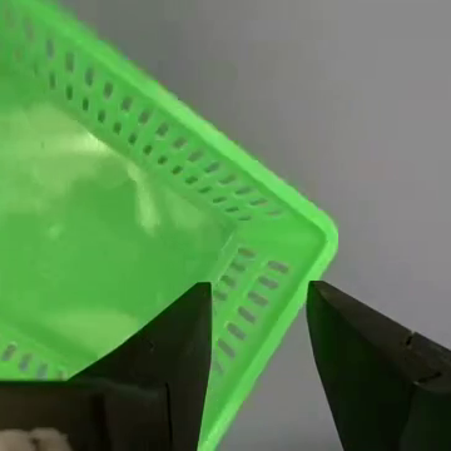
How much does the wrist need to advance for the fingertips to be even with the green basket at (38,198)? Roughly is fine. Answer in a sentence. The approach-axis offset between the TCP and the green basket is 2 in.
How big is the sideways gap from the hand to the green basket, and which way? Roughly is fine. Answer in a sentence. The sideways correction needed to align the end effector with the green basket is 3 in to the left.
